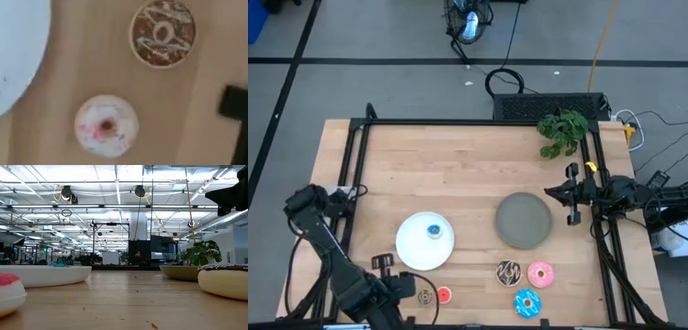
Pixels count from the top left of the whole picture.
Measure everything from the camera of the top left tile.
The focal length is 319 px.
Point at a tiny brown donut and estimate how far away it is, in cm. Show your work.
Location: (163, 33)
Edge pixels: (152, 64), (173, 0)
Apparent size = sqrt((173 - 152)**2 + (64 - 0)**2) = 67 px
Actual size ~ 4.9 cm
Depth = focal length * actual size / apparent size = 319 * 4.9 / 67 = 23.3 cm
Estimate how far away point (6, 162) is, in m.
0.278
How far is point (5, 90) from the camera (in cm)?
24.1
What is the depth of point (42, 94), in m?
0.261
